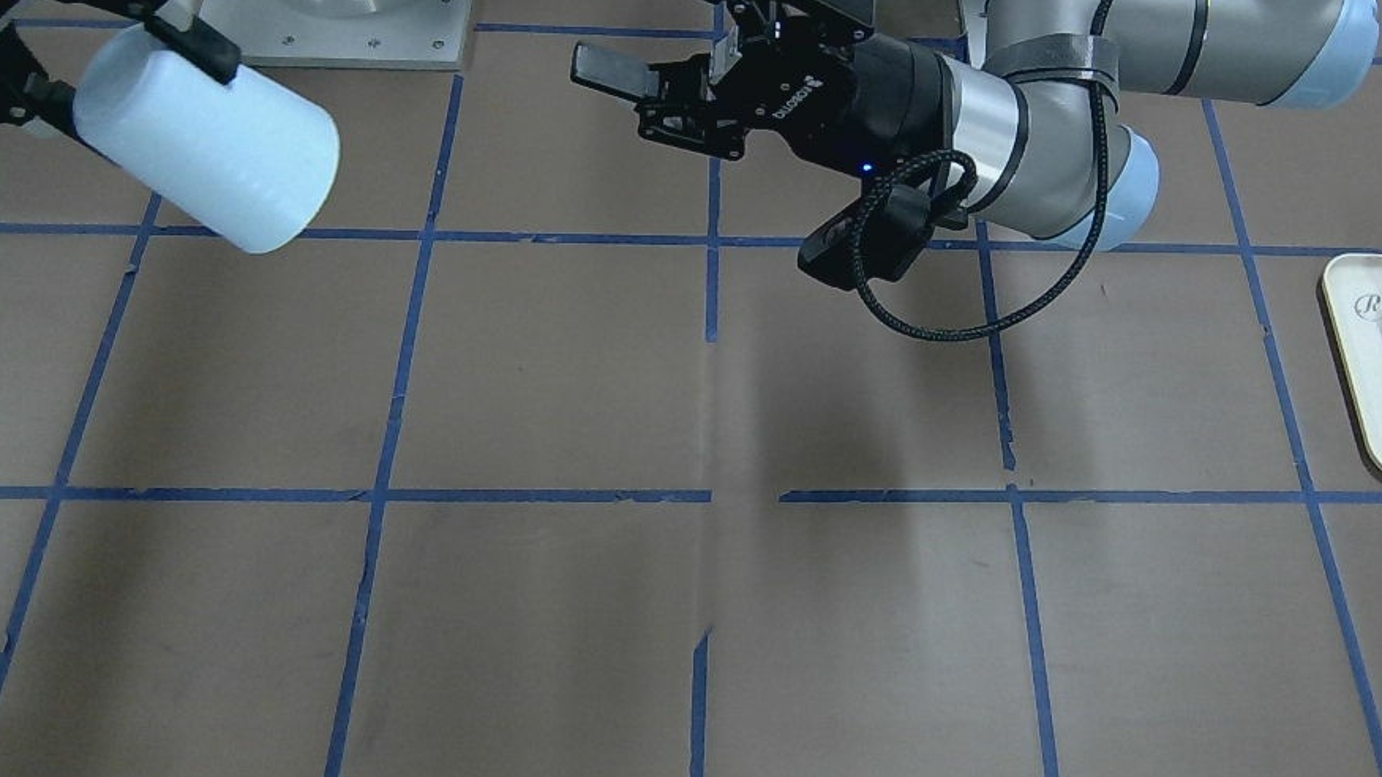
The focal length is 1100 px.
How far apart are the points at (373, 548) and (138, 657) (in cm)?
16.9
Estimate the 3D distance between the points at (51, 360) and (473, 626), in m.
0.421
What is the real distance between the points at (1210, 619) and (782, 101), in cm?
53.3
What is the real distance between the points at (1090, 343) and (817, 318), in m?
0.235
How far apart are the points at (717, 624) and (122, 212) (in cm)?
63.6
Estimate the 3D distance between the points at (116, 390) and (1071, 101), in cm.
76.0
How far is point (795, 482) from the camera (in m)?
0.861
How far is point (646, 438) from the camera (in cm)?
86.9
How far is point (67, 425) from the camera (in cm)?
85.5
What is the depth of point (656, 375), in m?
0.904
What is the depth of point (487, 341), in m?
0.908
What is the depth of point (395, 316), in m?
0.917
